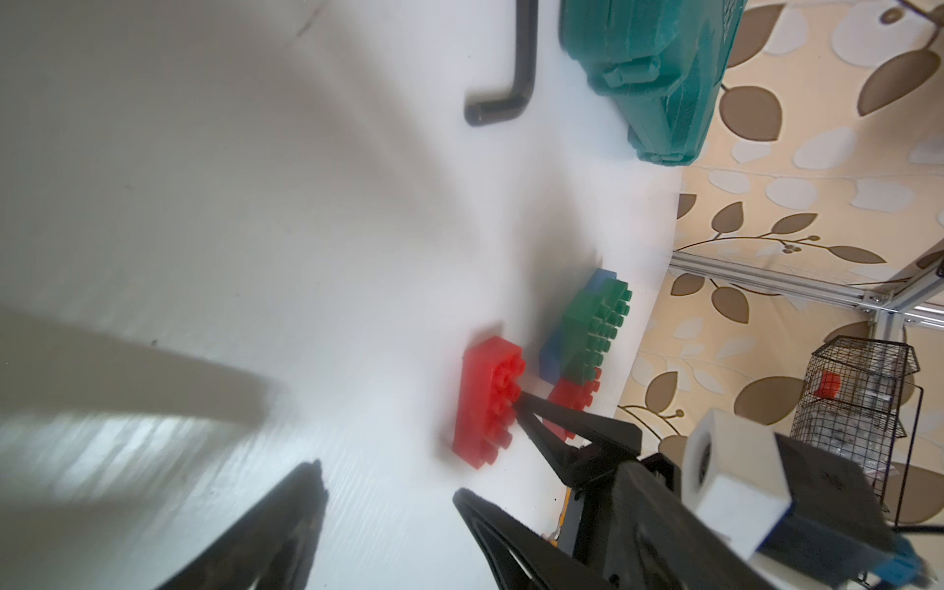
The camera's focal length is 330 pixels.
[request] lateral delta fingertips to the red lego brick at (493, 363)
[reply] My estimate is 1.2cm to the right.
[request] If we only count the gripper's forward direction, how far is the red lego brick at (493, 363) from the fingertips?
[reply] About 7.5cm.
